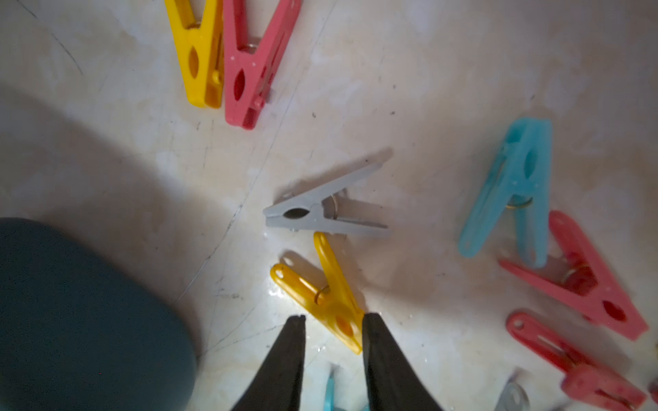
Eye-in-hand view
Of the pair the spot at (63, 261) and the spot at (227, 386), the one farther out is the spot at (227, 386).
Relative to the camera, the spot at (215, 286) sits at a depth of 5in.
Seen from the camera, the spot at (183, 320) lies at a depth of 5in.
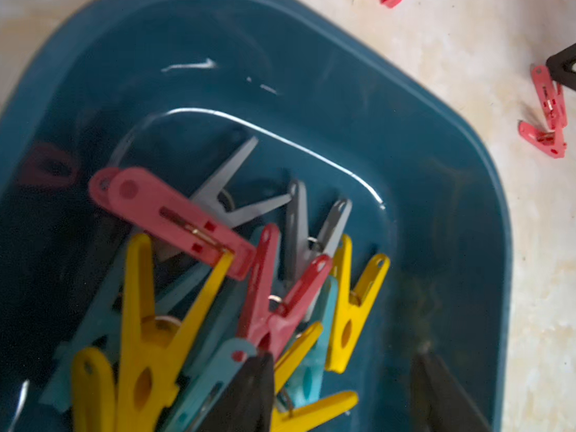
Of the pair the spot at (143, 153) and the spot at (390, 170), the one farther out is the spot at (390, 170).
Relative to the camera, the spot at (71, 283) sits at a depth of 5in.
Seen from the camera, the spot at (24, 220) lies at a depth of 3in.
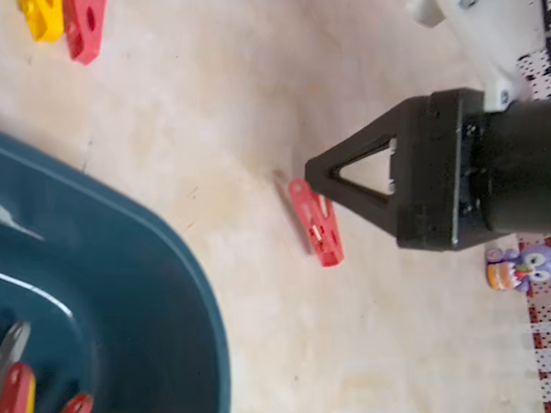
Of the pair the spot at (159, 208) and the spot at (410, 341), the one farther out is the spot at (410, 341).
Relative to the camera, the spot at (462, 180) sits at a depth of 10in.
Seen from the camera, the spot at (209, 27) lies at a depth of 12in.
